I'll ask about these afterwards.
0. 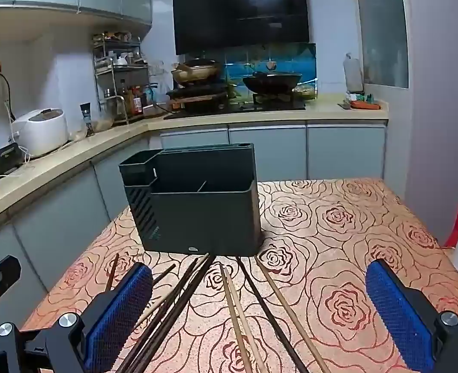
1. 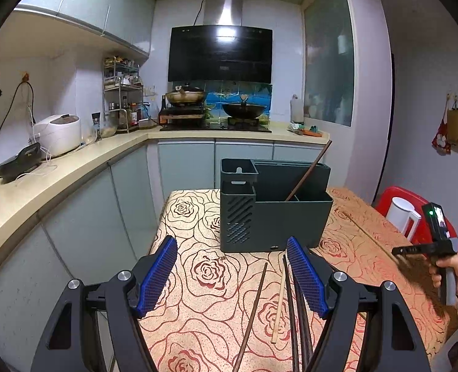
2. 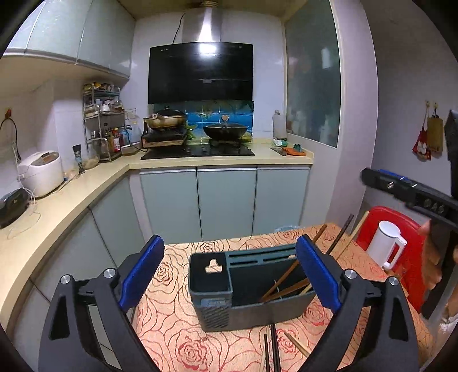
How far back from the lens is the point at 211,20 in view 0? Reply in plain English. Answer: The range from the camera to the point at 211,20 in view 0 is 1.423 meters.
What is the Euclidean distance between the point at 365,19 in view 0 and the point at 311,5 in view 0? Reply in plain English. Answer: As the crow flies, the point at 365,19 in view 0 to the point at 311,5 in view 0 is 0.360 meters.
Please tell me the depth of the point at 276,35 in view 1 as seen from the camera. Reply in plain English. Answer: The camera is separated from the point at 276,35 in view 1 by 1.279 meters.
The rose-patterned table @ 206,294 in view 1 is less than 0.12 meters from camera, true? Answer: No.
